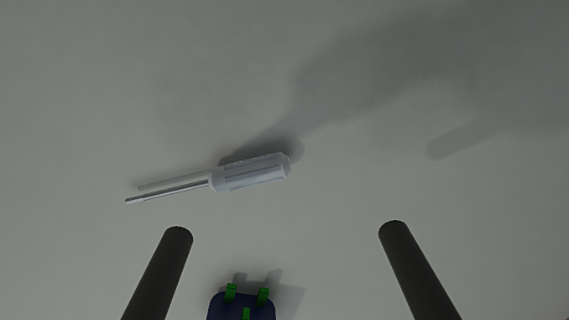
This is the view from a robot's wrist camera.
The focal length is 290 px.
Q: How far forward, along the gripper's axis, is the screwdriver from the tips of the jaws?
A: 24 millimeters
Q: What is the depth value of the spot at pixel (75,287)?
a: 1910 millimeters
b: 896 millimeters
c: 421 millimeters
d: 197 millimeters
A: d: 197 millimeters
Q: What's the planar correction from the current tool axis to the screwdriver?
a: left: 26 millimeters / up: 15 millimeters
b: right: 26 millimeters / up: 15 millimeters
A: a: left: 26 millimeters / up: 15 millimeters
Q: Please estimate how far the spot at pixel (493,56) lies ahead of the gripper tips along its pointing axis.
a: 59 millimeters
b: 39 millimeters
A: b: 39 millimeters
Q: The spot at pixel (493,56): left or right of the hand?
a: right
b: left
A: a: right
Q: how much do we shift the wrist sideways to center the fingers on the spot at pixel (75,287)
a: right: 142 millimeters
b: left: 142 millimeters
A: b: left: 142 millimeters
